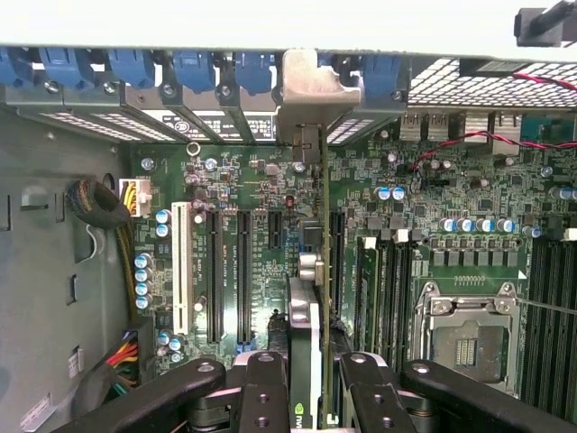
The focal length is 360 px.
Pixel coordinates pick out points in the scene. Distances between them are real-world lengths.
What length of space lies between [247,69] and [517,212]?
0.723 ft

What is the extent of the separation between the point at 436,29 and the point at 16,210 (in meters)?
0.16

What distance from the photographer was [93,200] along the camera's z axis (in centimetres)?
17.3

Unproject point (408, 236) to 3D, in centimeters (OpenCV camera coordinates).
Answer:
(7.7, 1.0, 22.6)

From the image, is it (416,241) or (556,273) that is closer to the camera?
(416,241)

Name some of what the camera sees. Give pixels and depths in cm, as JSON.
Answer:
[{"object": "empty processor socket", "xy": [469, 343], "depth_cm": 24.9}, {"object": "gpu", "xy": [306, 335], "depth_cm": 13.3}]

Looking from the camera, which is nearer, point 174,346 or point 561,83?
point 561,83

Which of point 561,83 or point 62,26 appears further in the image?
point 561,83

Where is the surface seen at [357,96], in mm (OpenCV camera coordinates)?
(24, -42, 120)

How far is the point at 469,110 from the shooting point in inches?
8.09

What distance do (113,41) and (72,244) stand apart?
0.13 meters

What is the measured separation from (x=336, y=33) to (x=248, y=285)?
0.18 m

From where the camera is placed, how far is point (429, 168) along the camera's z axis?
0.23m

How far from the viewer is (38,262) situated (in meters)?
0.15

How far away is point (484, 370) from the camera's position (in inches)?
9.88

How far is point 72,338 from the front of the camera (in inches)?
7.12

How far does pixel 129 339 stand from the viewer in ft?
0.71

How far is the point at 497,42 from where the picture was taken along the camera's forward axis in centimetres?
8.7
